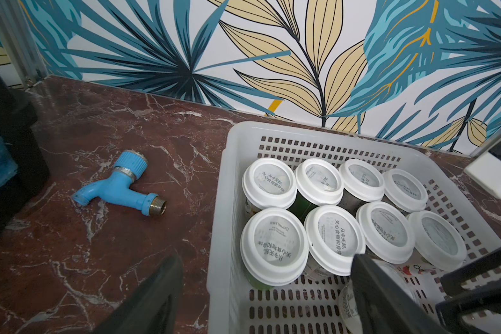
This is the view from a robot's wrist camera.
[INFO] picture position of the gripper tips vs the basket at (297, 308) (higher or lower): Higher.
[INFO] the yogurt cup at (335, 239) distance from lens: 25.0 cm.
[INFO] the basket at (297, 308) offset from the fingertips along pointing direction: 8.0 cm.
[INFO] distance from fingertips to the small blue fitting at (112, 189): 27.1 cm.
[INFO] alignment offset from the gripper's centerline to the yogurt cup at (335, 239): Right by 8.1 cm, down by 12.0 cm.
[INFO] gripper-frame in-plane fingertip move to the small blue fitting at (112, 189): Left by 19.9 cm, down by 9.0 cm.
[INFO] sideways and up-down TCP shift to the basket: Right by 3.7 cm, down by 18.9 cm.
